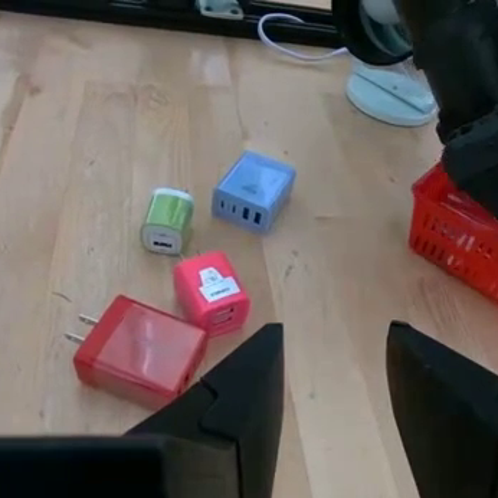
end effector lateral offset to the small red blocky plug adapter at pixel (137, 359): left 0.086 metres
fingertips to the small red blocky plug adapter at pixel (137, 359) along approach axis: 0.102 metres
required lateral move for the blue block at pixel (252, 189): left
the blue block at pixel (252, 189) approach depth from the fingertips: 0.233 metres
left/right shift for the red charger at pixel (215, 300): left 0.052 metres
